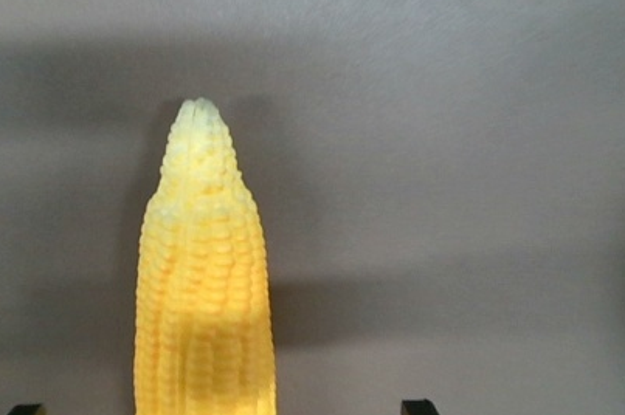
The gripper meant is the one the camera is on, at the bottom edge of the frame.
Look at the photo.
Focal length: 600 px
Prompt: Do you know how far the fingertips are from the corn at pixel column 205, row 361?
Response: 19 millimeters

